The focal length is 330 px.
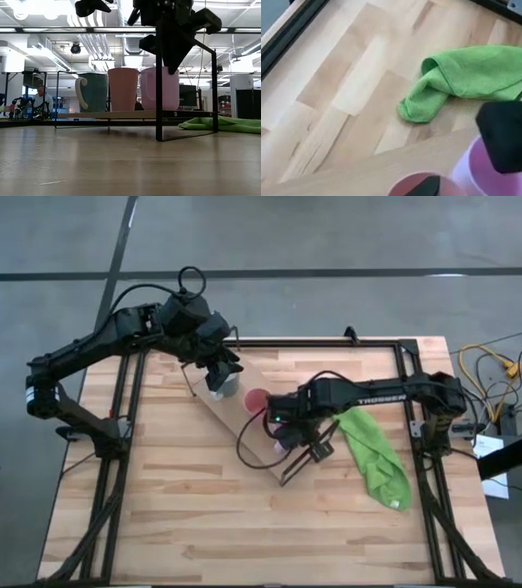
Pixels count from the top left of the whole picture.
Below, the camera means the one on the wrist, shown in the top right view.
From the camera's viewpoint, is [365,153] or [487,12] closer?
[365,153]

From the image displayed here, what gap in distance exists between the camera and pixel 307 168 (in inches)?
17.60

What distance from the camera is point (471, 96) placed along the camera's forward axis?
20.11 inches

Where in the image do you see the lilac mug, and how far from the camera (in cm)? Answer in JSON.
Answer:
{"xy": [496, 189], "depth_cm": 33.9}

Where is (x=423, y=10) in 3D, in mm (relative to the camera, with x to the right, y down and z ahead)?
(61, -158, 620)

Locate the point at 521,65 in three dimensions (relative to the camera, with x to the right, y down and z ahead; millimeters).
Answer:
(227, -58, 559)

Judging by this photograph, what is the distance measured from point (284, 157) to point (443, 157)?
20.5cm

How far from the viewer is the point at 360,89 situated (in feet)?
1.70

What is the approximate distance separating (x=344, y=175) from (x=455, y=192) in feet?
0.51

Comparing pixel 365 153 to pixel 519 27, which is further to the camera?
pixel 519 27

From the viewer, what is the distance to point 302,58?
536mm

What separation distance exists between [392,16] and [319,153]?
28.0 centimetres

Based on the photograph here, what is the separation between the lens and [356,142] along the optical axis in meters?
0.47

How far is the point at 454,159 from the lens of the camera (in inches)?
16.71

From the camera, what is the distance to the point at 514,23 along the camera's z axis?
0.64m

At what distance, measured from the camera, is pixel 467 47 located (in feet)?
1.93

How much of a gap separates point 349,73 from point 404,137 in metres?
0.13
